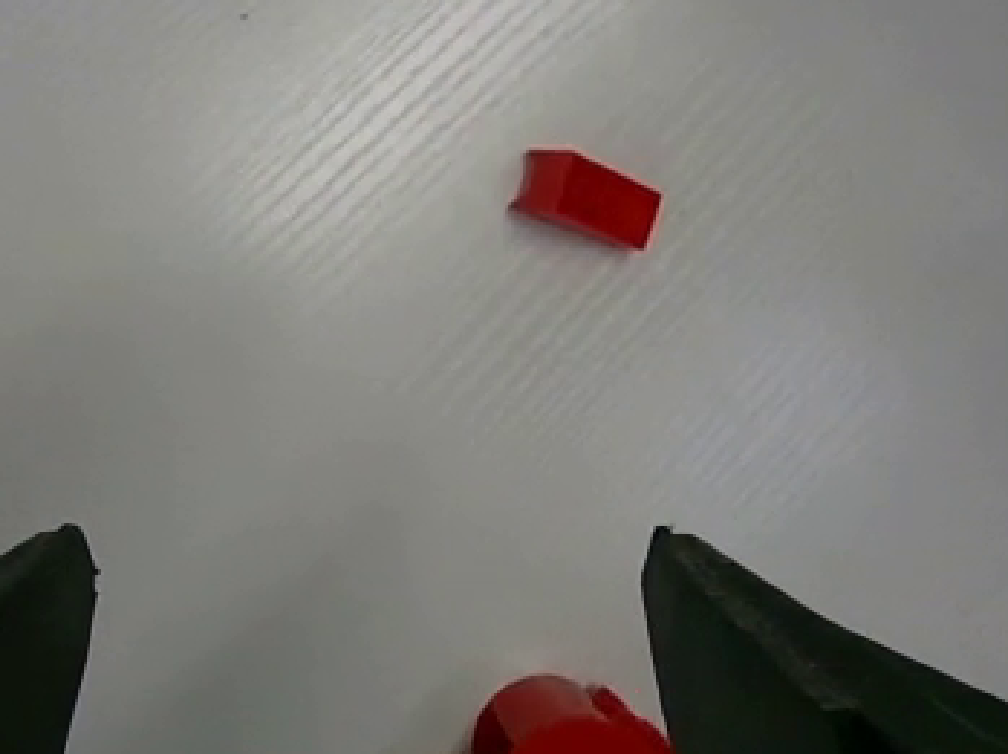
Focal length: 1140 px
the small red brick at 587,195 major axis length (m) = 0.037
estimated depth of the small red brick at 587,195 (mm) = 281
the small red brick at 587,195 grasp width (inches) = 0.8
